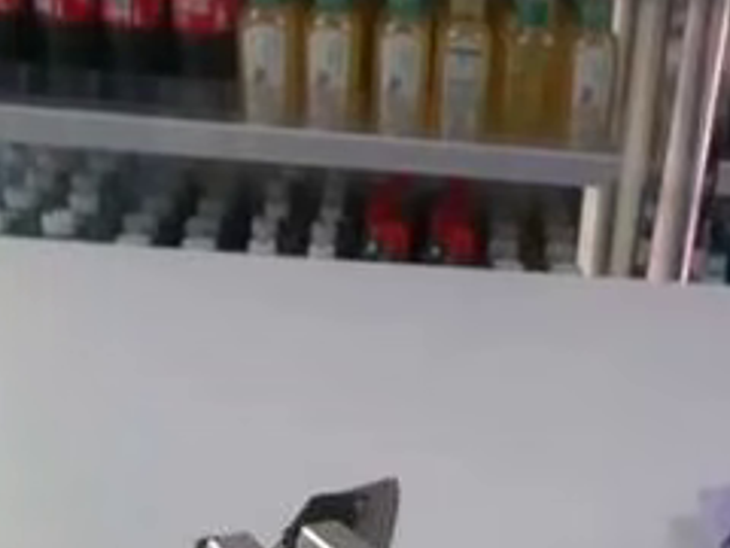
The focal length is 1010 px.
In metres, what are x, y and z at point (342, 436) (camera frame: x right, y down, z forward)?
(-0.008, 0.072, 0.460)

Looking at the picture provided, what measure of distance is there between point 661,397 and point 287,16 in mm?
736

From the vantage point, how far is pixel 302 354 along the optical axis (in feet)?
1.73

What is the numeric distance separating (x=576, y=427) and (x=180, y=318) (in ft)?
0.72

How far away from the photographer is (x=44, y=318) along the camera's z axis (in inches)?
21.75

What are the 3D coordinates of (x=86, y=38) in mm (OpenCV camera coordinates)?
(-288, -251, 1130)

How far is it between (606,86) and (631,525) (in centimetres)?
77.4

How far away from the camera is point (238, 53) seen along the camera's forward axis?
1132mm

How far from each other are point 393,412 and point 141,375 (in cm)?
12.1

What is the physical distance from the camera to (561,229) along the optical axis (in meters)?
1.30

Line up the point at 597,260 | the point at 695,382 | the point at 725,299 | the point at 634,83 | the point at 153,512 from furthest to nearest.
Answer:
the point at 597,260, the point at 634,83, the point at 725,299, the point at 695,382, the point at 153,512

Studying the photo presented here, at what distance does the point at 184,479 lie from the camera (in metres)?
0.43

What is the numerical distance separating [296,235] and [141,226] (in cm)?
18.0

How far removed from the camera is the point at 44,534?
1.309 ft

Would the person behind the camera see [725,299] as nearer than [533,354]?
No

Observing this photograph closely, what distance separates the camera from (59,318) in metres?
0.55

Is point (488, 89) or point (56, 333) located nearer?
point (56, 333)

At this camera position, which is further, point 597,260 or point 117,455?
point 597,260

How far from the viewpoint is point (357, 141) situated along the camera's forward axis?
1.12 meters

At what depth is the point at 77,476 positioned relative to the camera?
432 mm

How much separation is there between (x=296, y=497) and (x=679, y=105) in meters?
0.72

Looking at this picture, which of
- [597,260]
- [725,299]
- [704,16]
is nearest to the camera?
[725,299]

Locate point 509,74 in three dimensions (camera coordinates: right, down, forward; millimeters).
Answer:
(165, -224, 1119)
